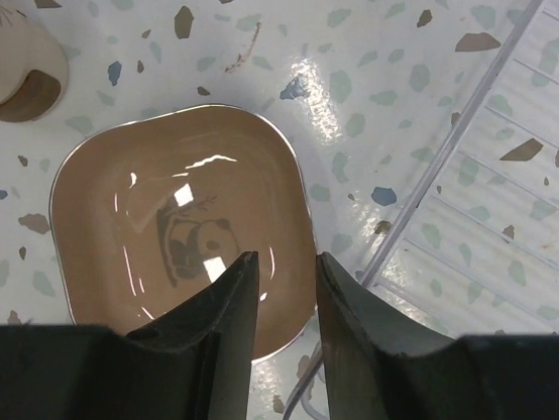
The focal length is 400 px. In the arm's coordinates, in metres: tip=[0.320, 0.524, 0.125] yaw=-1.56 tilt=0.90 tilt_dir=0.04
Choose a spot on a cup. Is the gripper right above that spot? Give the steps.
Cup: pixel (13, 67)
Spot straight below the gripper: (292, 245)
Offset right in the picture ~ -0.150 m
Offset up in the picture ~ 0.099 m
Picture right, in the arm's axes = (cos(yaw), sin(yaw)) = (cos(-1.56), sin(-1.56)) = (0.011, -1.000)
Picture up, in the arm's axes = (-sin(yaw), cos(yaw)) = (1.000, 0.011)
Move = offset right * picture right + offset up * picture up = -0.150 * (0.011, -1.000) + 0.099 * (1.000, 0.011) = (0.097, 0.151) m
Goal = tip + move = (0.320, 0.524) + (0.097, 0.151) = (0.417, 0.675) m
Distance to move = sqrt(0.097**2 + 0.151**2) = 0.179 m
Lined up (within 0.02 m)? 0.179 >= 0.02, so no
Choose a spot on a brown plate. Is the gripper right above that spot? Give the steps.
Brown plate: pixel (161, 198)
Spot straight below the gripper: (292, 245)
Offset right in the picture ~ -0.083 m
Offset up in the picture ~ 0.030 m
Picture right, in the arm's axes = (cos(yaw), sin(yaw)) = (cos(-1.56), sin(-1.56)) = (0.011, -1.000)
Picture up, in the arm's axes = (-sin(yaw), cos(yaw)) = (1.000, 0.011)
Move = offset right * picture right + offset up * picture up = -0.083 * (0.011, -1.000) + 0.030 * (1.000, 0.011) = (0.029, 0.083) m
Goal = tip + move = (0.320, 0.524) + (0.029, 0.083) = (0.349, 0.607) m
Distance to move = sqrt(0.029**2 + 0.083**2) = 0.088 m
Lined up (within 0.02 m)? 0.088 >= 0.02, so no
